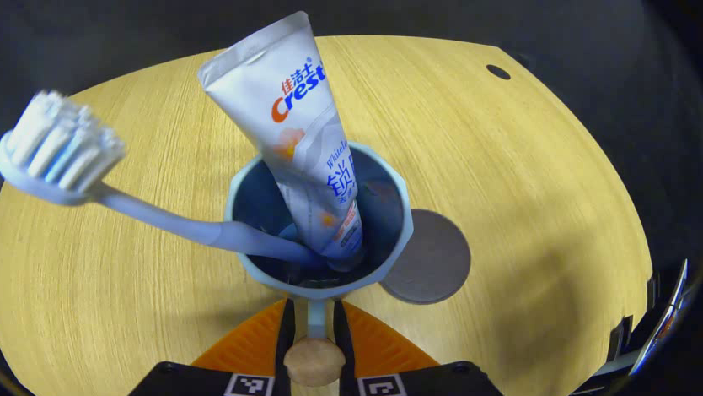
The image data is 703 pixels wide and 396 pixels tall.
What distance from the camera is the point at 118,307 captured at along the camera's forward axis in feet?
0.522

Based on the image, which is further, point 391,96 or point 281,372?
point 391,96

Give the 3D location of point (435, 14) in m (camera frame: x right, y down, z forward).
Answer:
(0.200, -0.433, 0.421)

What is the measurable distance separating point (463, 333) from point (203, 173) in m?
0.309

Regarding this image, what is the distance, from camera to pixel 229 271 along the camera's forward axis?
20.3 cm

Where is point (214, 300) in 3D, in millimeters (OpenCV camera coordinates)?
(-111, 100, 187)

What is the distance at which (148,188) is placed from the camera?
0.229 metres

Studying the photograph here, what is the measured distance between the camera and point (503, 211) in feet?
0.855

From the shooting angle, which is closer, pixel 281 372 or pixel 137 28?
pixel 281 372

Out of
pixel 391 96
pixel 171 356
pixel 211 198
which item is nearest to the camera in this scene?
pixel 171 356

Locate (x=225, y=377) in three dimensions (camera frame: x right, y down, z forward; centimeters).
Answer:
(-3.7, 6.6, 6.0)

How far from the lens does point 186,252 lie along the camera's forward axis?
0.670 feet

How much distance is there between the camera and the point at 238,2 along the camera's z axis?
0.978 feet

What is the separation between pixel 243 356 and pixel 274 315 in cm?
3.9

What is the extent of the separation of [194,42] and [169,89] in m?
0.127

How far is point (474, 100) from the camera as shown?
14.28 inches

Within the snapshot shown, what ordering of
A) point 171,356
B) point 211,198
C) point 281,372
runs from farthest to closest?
point 211,198
point 171,356
point 281,372

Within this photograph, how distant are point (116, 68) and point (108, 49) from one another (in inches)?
2.29

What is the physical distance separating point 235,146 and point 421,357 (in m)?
0.278

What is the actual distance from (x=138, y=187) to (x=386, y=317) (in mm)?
292

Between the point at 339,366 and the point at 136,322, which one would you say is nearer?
the point at 339,366

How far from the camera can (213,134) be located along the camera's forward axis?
277 millimetres

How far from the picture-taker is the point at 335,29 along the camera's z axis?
0.418m
